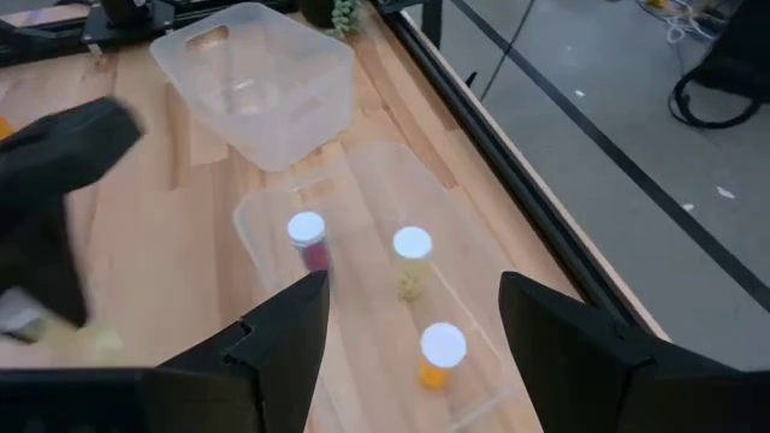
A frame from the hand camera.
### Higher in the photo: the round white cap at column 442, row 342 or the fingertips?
the fingertips

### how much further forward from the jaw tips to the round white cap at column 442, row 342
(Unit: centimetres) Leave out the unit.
9.1

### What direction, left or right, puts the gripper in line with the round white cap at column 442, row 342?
right

